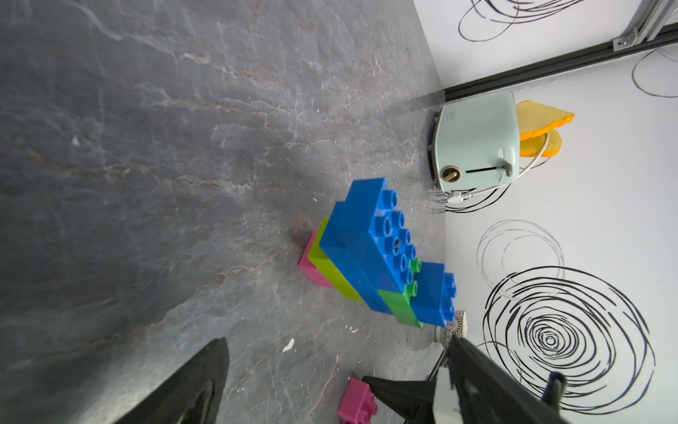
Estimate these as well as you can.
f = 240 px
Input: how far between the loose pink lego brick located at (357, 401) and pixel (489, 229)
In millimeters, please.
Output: About 644 mm.
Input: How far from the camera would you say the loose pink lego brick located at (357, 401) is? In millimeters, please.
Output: About 223 mm.
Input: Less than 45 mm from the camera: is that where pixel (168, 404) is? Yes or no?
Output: No.
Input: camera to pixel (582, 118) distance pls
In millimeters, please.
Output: About 600 mm.
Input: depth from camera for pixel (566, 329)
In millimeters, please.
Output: About 581 mm.
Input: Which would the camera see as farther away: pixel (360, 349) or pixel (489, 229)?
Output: Pixel (489, 229).
